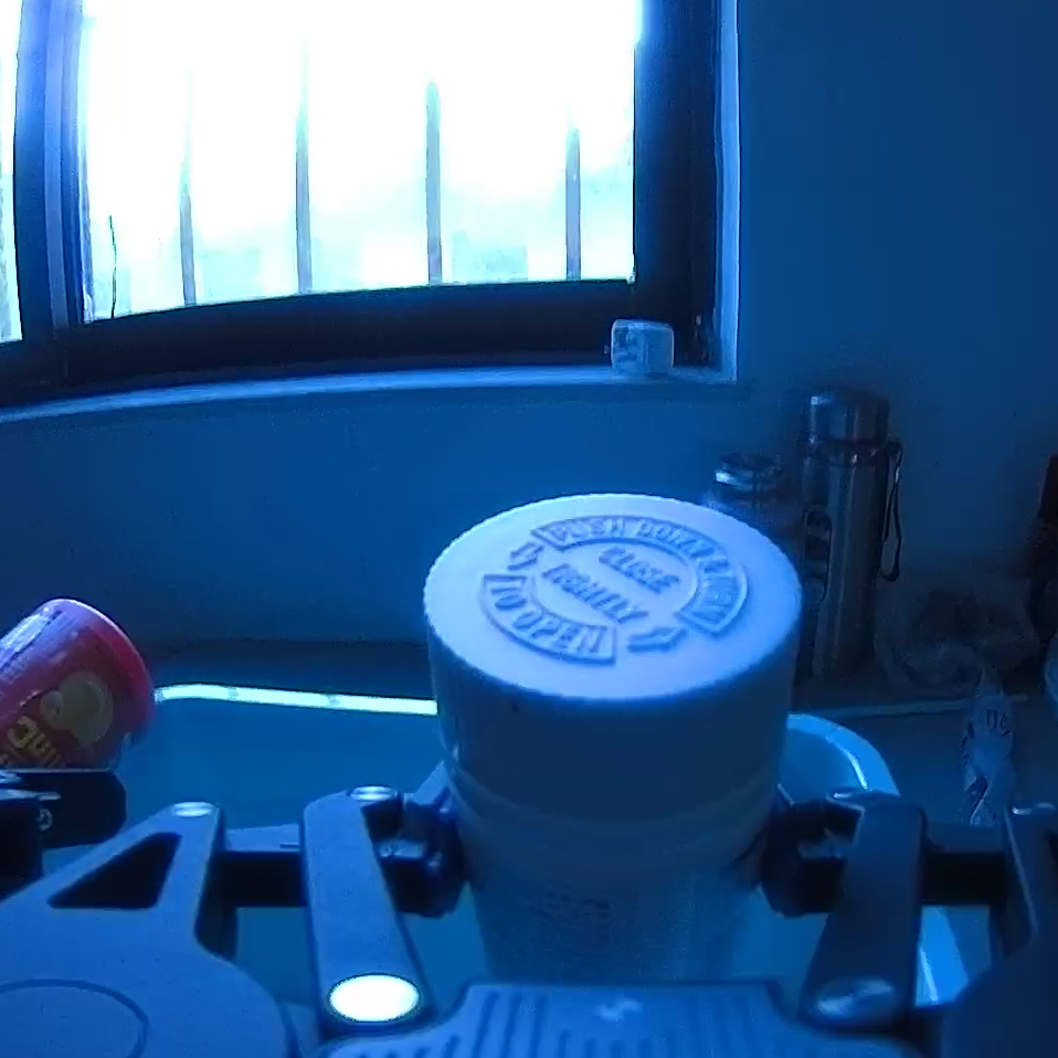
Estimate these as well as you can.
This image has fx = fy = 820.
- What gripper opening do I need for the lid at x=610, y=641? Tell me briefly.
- The span of the lid at x=610, y=641 from edge to edge is 3.8 centimeters.
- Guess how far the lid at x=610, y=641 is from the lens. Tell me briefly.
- In camera coordinates, the lid at x=610, y=641 has a depth of 8.1 centimeters.
